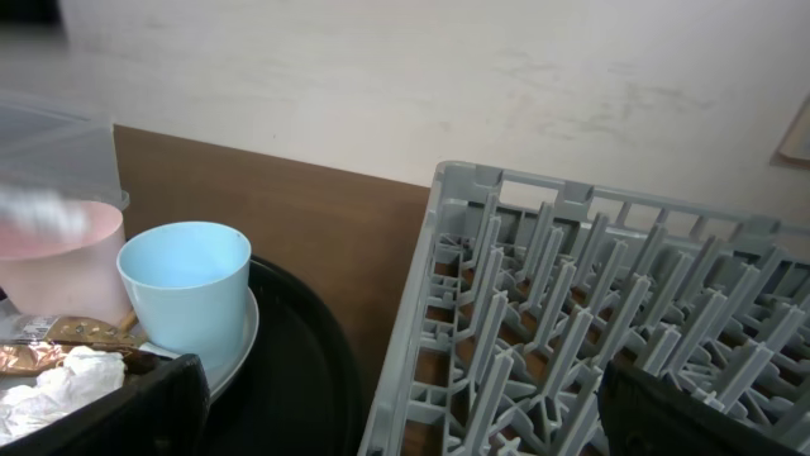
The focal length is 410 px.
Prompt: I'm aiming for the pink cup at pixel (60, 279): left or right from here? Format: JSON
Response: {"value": "left"}

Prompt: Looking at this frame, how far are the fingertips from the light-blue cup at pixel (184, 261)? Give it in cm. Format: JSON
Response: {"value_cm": 25.2}

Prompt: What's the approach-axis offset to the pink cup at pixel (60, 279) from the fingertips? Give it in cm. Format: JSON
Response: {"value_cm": 13.9}

